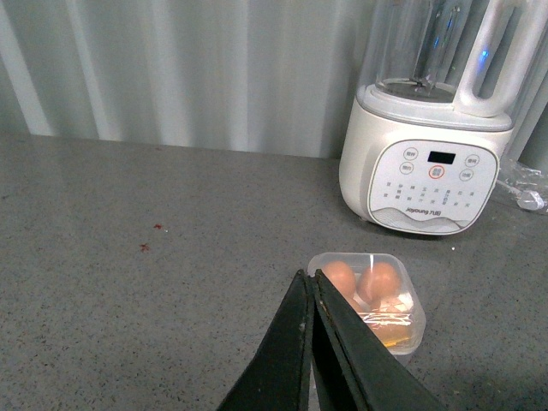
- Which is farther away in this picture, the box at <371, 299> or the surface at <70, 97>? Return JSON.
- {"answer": "surface at <70, 97>"}
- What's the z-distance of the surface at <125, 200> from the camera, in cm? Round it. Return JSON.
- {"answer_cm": 53}
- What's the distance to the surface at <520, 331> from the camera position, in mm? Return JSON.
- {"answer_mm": 348}
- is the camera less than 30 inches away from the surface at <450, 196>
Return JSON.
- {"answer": true}
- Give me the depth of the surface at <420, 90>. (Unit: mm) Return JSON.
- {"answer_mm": 441}
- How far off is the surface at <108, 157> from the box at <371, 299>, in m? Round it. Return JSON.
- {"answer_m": 0.57}
